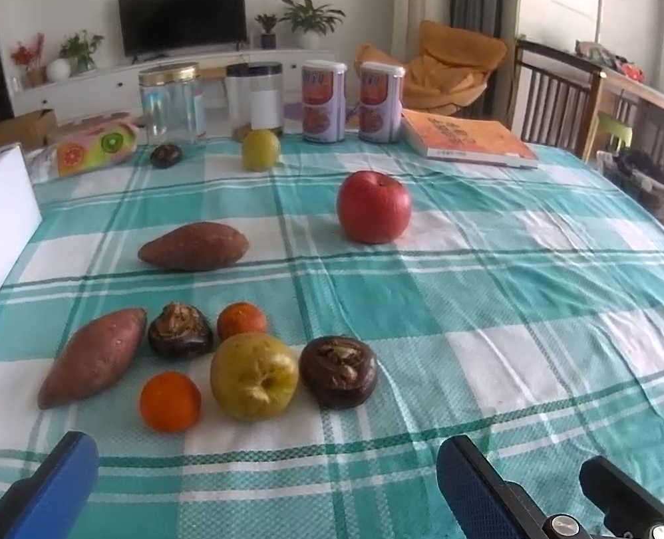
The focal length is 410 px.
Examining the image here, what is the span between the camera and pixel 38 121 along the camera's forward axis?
2052 mm

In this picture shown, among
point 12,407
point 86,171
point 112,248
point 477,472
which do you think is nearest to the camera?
point 477,472

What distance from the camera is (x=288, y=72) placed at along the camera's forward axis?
258.9 cm

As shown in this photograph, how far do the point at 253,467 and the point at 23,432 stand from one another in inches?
5.84

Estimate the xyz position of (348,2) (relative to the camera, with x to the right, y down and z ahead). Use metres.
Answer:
(0.199, -1.909, 2.498)

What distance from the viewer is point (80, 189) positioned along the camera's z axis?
45.5 centimetres

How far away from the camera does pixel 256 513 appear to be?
6.72 inches

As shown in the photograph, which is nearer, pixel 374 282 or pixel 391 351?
pixel 391 351

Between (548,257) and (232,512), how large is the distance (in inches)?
14.65

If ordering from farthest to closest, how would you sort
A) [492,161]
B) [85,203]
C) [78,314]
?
[492,161], [85,203], [78,314]

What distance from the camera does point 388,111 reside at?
57.4cm

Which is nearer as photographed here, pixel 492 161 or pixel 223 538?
pixel 223 538

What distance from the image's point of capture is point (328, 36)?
8.566 feet

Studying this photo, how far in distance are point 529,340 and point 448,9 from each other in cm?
281.8

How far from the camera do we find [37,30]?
2018mm

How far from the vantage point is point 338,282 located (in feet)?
1.06

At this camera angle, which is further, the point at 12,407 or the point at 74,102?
the point at 74,102

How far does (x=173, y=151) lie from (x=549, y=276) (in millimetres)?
469

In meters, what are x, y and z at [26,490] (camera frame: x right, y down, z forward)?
(-0.065, 0.047, 0.061)

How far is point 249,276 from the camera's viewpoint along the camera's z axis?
32.1 cm

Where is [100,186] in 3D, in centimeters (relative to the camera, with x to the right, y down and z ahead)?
(-28.9, -11.4, 45.7)

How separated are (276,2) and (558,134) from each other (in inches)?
77.51
